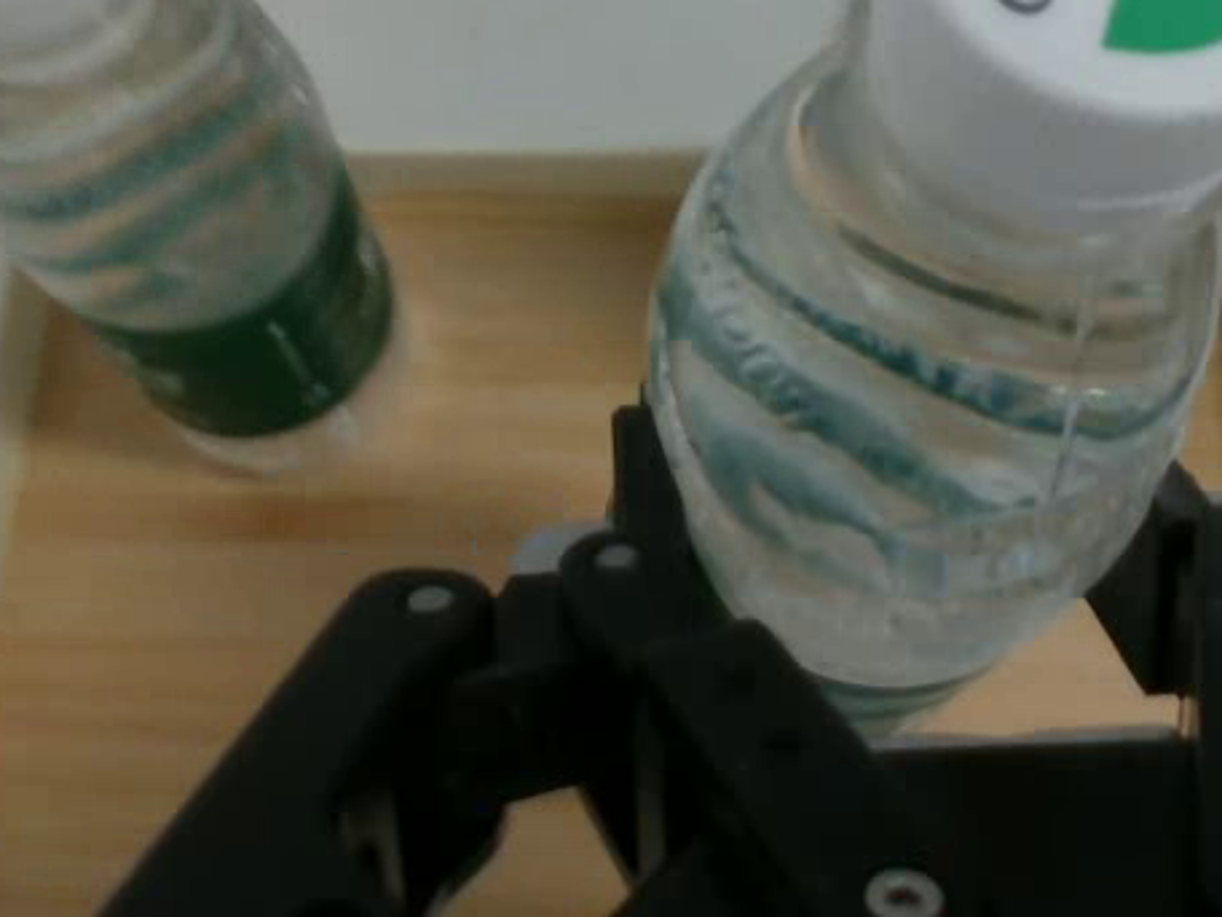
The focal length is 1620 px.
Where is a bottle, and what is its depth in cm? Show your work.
Position in the image: (151, 162)
Opposite edges: (12, 255), (260, 10)
Size in pixels = √((260 - 12)² + (255 - 10)²) = 349 px
Real size ≈ 5.8 cm
Depth = focal length · real size / size in pixels = 1620 · 5.8 / 349 = 26.9 cm
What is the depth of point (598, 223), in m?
0.41
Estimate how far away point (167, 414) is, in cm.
35.0
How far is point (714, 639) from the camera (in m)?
0.12
